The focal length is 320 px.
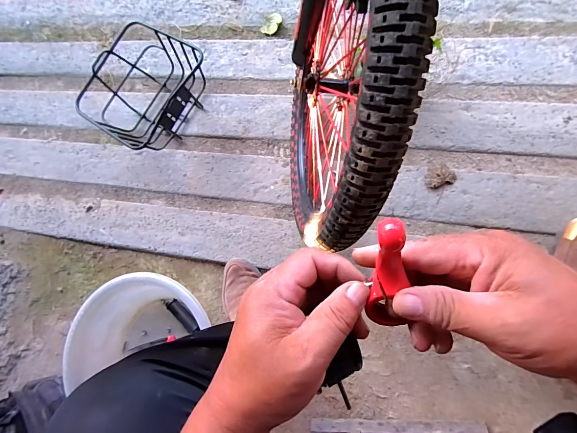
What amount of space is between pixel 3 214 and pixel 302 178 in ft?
2.735

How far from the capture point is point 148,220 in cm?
79.6

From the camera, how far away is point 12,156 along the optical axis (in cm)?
87.9

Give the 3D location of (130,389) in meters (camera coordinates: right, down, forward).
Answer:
(-0.138, 0.151, 0.283)

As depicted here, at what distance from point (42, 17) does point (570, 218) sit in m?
1.366

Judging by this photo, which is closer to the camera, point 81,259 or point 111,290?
point 111,290

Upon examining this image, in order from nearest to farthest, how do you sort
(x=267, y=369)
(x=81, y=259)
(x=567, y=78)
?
(x=267, y=369) → (x=567, y=78) → (x=81, y=259)

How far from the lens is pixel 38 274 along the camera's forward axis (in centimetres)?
85.6

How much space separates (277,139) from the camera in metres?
0.755

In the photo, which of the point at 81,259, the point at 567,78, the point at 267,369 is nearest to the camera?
the point at 267,369

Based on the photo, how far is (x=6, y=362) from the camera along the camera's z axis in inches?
34.21

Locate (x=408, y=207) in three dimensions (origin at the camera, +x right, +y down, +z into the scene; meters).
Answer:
(0.250, -0.019, 0.671)

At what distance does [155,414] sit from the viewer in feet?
0.923

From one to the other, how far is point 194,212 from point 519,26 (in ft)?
2.693

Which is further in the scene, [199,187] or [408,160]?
[199,187]

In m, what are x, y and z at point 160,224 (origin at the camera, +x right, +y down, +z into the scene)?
(-0.313, 0.020, 0.790)

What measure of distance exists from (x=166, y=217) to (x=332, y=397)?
55.9 centimetres

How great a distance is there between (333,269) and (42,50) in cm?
109.1

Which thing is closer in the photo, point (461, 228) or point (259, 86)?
point (461, 228)

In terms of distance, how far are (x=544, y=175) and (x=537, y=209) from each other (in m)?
0.072

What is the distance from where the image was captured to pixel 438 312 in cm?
19.2

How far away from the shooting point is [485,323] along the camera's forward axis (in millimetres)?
176

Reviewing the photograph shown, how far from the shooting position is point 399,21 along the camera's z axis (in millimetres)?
246
